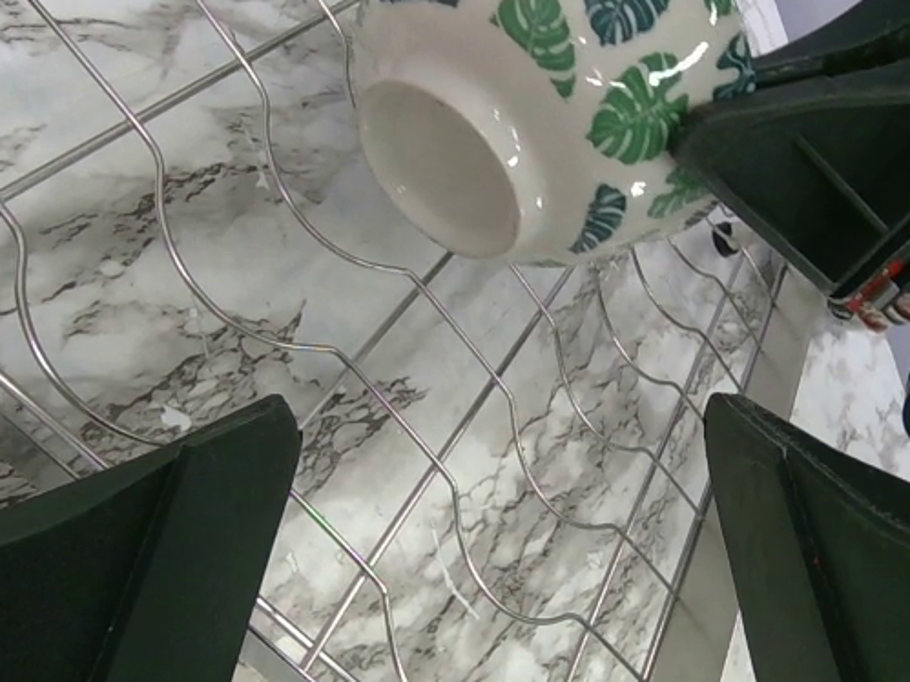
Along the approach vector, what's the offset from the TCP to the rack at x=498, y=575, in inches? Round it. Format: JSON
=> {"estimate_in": 1}
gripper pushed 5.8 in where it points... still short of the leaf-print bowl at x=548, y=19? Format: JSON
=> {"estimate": false}
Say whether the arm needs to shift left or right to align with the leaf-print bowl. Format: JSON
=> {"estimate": "right"}
